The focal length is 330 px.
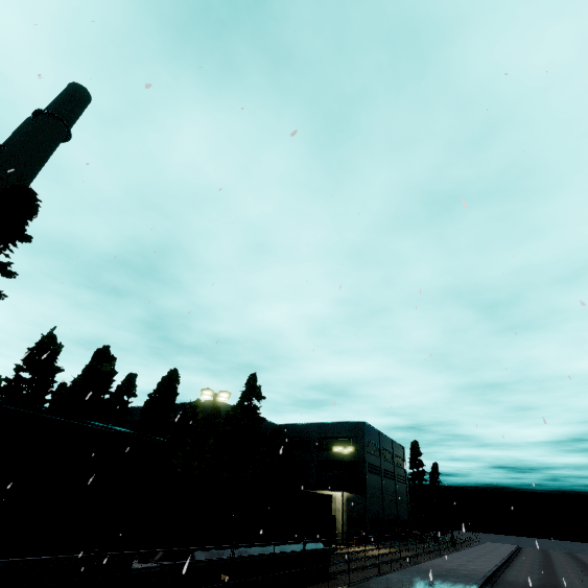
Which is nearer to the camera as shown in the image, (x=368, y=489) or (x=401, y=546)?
(x=401, y=546)

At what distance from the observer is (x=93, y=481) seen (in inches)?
377

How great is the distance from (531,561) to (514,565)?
8.71 metres

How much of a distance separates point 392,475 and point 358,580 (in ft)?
147

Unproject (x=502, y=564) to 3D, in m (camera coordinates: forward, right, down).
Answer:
(33.29, 21.06, 27.62)

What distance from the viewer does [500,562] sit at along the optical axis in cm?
3358

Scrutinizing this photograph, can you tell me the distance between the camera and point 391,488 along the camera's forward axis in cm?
5738

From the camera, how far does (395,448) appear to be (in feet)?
211

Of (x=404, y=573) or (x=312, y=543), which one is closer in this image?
(x=312, y=543)

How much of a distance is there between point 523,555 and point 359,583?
45442mm

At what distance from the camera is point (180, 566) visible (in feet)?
37.5

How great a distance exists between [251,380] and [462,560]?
1081 inches

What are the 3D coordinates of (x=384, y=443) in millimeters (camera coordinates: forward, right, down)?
(59520, 16380, 27474)

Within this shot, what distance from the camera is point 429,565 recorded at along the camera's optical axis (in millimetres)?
27704

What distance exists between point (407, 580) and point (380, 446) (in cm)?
3765

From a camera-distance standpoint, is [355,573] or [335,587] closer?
[335,587]

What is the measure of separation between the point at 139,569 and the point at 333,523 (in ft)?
121

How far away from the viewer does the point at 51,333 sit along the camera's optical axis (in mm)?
39483

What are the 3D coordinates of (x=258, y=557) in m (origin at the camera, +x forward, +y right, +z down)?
(14.57, -1.49, 11.55)

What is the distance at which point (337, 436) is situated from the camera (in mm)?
53125

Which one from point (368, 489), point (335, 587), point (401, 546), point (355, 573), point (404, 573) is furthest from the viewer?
point (368, 489)

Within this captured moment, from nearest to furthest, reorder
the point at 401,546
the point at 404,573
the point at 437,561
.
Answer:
the point at 404,573 < the point at 437,561 < the point at 401,546

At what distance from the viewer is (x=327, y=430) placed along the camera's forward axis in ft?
179
